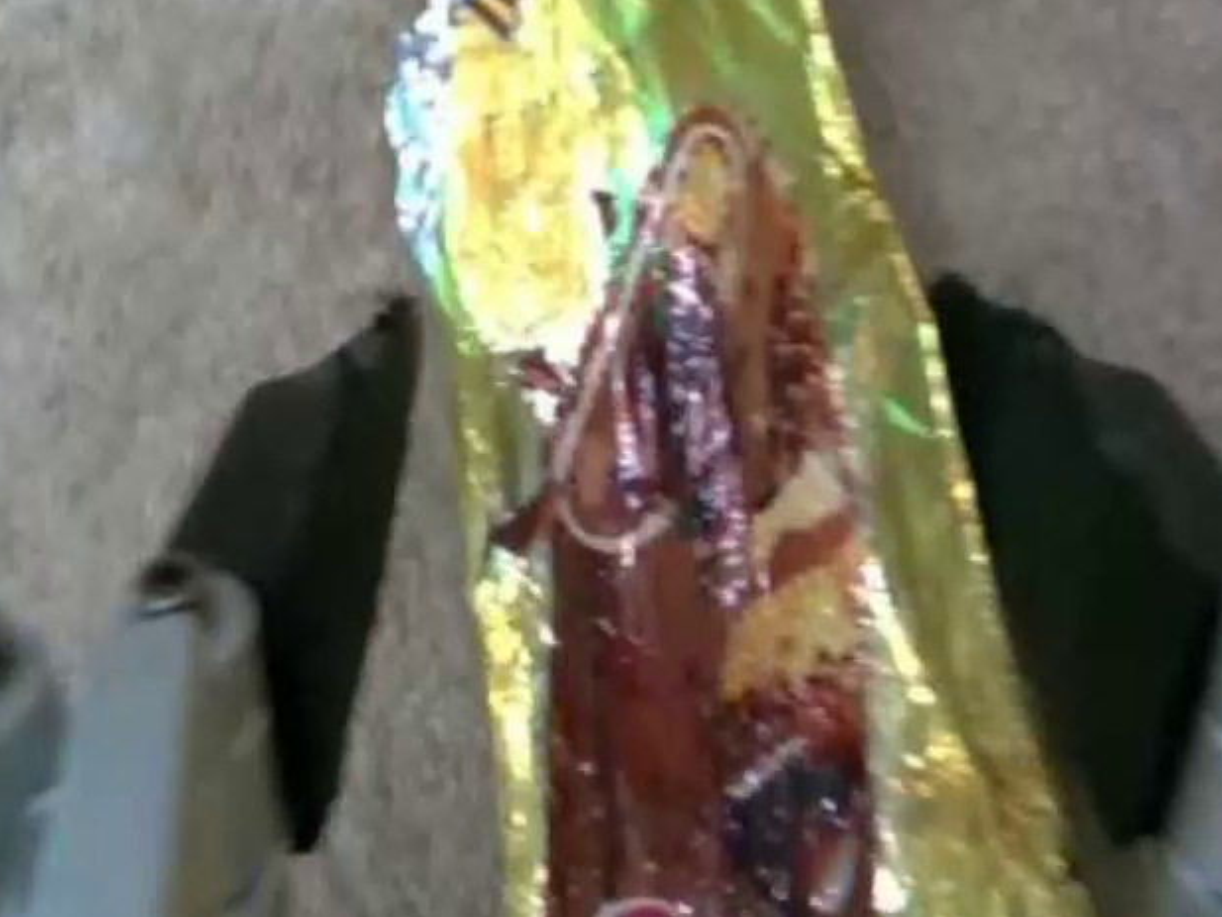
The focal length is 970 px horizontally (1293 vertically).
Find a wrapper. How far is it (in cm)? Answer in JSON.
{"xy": [779, 793], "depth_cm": 11.2}
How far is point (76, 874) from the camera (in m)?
0.06
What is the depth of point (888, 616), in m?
0.11
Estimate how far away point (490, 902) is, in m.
0.14
